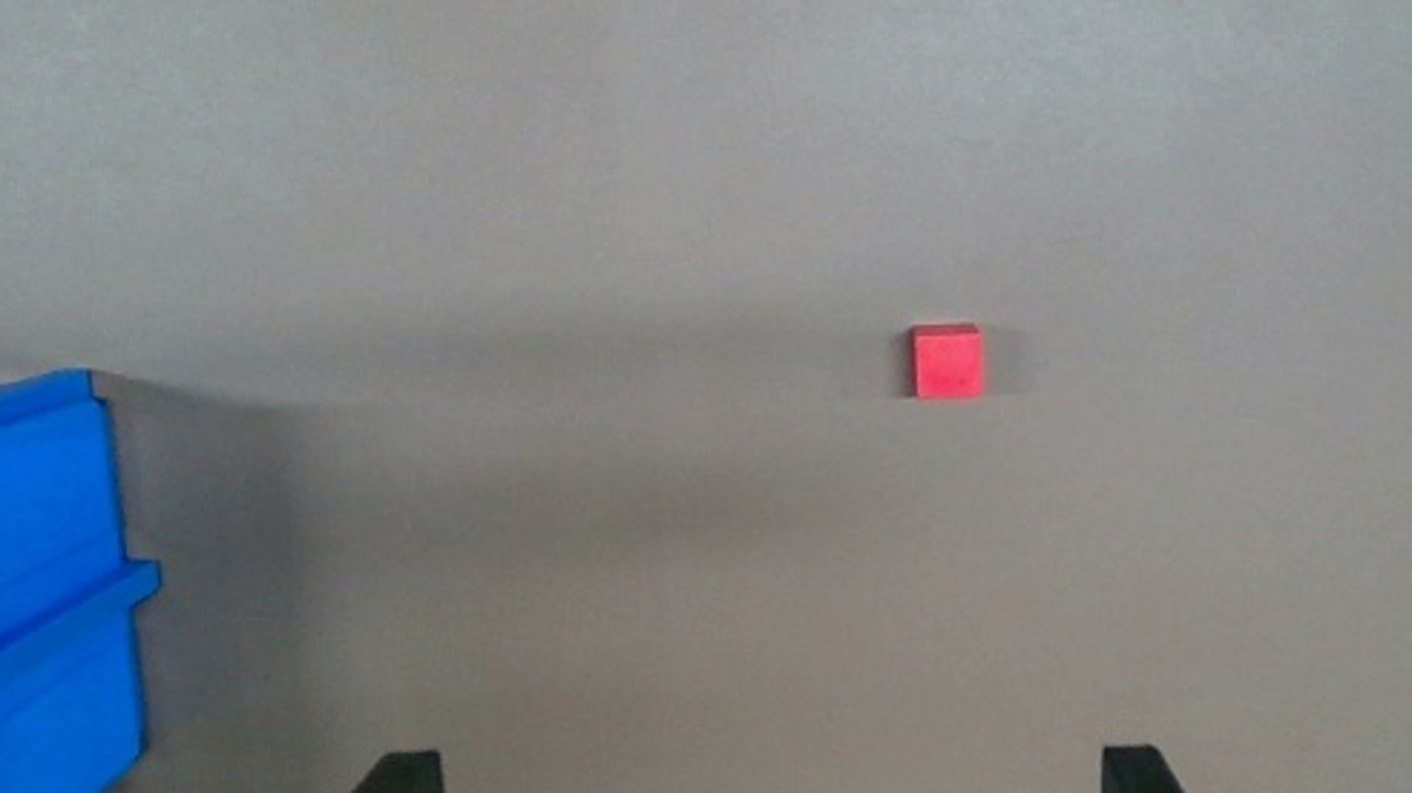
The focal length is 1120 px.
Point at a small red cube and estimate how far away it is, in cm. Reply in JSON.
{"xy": [947, 349], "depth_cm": 59.2}
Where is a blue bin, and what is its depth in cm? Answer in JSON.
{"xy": [33, 587], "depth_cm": 56.9}
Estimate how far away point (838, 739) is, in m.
0.67
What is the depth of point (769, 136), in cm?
60.5
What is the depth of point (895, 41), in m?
0.59
